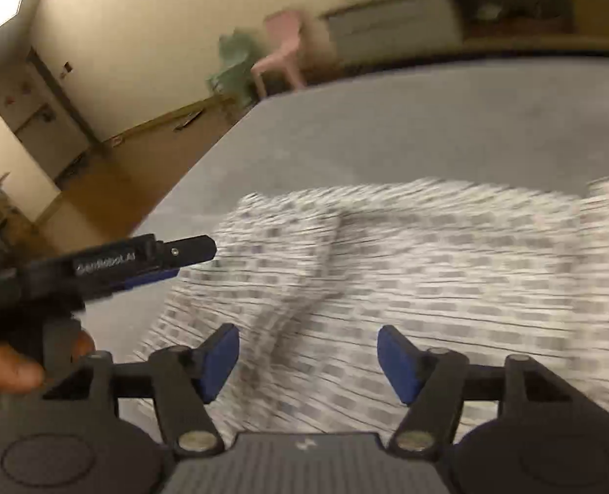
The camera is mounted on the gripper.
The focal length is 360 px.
Depth of the surface at (377, 85) from the viewer? Measure in inches. No need to be exact.
Answer: The surface at (377, 85) has a depth from the camera of 21 inches.
From the camera, how far is the surface at (348, 422)? Measure in inches. No need to be exact.
Answer: In this image, the depth of the surface at (348, 422) is roughly 8 inches.
Which is closer to where the photo was taken from, the surface at (450, 90) or the surface at (455, 153)?
Answer: Between the surface at (450, 90) and the surface at (455, 153), the one closer to the camera is the surface at (455, 153).
What's the distance to the surface at (87, 11) from the camera position? Measure in inches. No need to be exact.
Answer: The z-distance from the camera to the surface at (87, 11) is 101 inches.
Judging from the image, how far is the surface at (532, 249) from the surface at (450, 90)? Measure in inches. No need to be exact.
Answer: Measured point to point, the surface at (532, 249) and the surface at (450, 90) are 12 inches apart.
